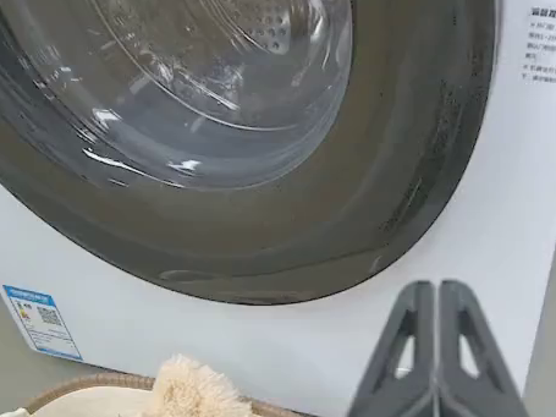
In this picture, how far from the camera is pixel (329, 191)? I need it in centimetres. 45.0 cm
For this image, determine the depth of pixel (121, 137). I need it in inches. 22.9 in
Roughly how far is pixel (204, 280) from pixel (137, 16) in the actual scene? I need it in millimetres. 223 mm
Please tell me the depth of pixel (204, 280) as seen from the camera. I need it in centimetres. 54.9 cm
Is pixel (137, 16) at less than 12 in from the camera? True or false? False
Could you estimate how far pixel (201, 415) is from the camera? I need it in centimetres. 53.0 cm
